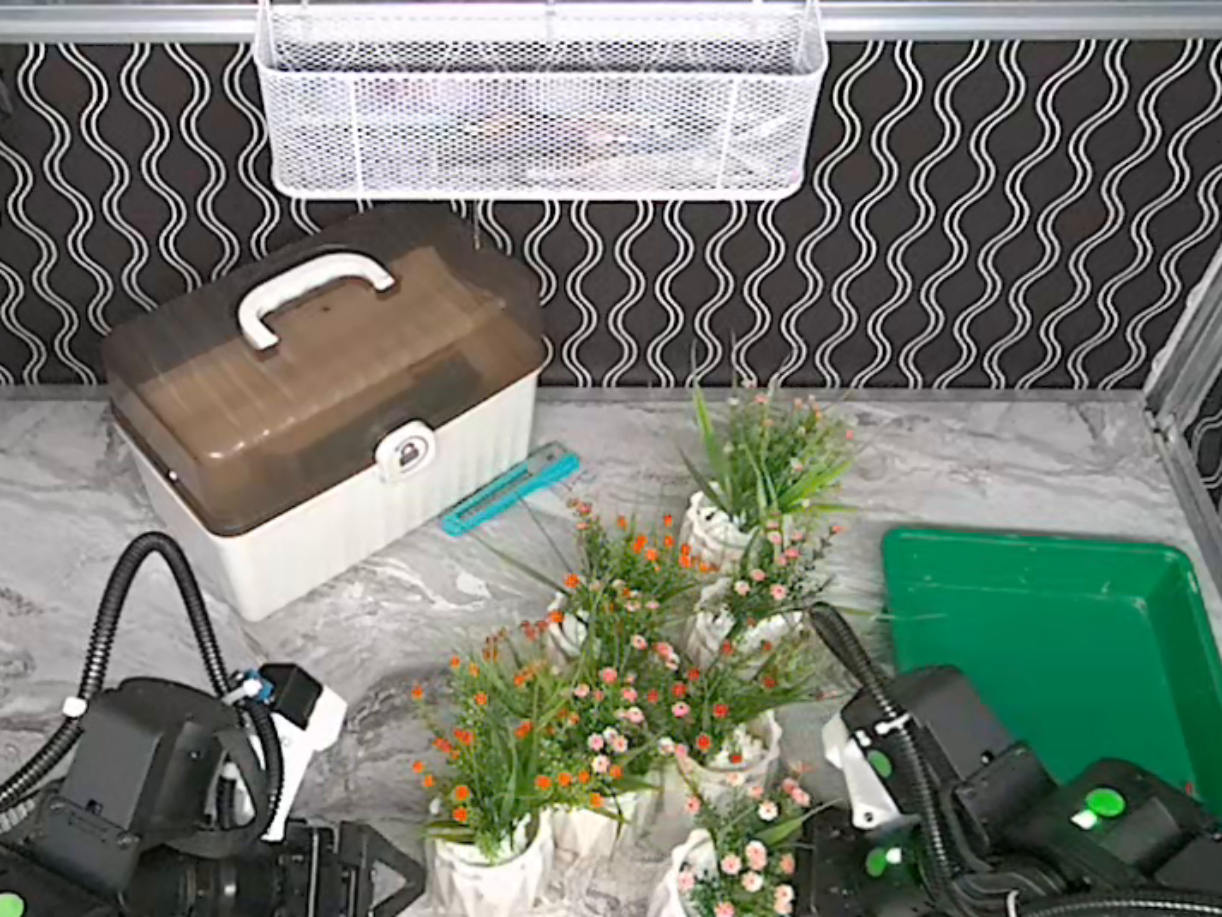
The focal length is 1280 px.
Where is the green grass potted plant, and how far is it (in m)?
(772, 453), 1.020 m
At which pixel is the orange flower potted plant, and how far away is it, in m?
(494, 773), 0.805 m
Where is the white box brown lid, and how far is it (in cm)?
(281, 417), 92.2 cm
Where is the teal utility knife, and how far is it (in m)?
(547, 468), 1.156 m
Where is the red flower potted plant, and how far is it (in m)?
(633, 573), 0.915 m
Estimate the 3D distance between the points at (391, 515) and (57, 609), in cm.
29.3
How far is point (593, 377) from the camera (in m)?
1.260
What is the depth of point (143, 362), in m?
0.963
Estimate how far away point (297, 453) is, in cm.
103.4
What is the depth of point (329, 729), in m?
0.697
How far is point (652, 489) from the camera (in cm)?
115.5
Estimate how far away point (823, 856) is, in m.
0.709
